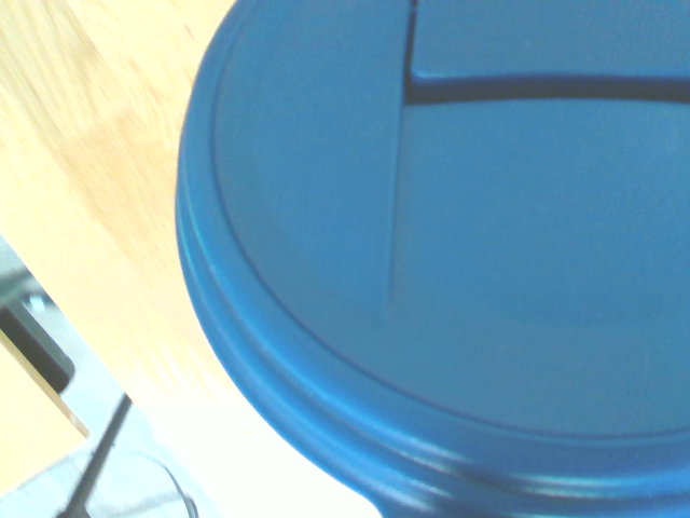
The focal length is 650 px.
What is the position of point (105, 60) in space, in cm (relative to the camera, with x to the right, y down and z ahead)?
(-12.6, -10.1, 34.5)

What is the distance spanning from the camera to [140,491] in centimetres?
168.9

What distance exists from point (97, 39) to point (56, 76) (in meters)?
0.029

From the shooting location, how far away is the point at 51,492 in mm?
1585

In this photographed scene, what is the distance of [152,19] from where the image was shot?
34.0cm

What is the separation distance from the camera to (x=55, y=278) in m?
0.380

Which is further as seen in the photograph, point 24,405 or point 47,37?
point 24,405

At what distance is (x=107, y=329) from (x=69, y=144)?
11.1cm

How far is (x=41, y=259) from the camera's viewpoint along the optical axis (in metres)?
0.376

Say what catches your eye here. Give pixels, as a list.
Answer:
- blurred blue lid [454,237]

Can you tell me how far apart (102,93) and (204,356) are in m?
0.161

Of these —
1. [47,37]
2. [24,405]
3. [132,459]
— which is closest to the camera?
[47,37]

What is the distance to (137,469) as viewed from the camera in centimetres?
165.5

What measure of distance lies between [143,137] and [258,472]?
0.731ft

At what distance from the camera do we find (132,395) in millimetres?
407

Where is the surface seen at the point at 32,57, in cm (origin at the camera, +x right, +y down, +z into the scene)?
(-16.3, -10.1, 34.2)

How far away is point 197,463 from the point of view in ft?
1.394

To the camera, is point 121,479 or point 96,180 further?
point 121,479
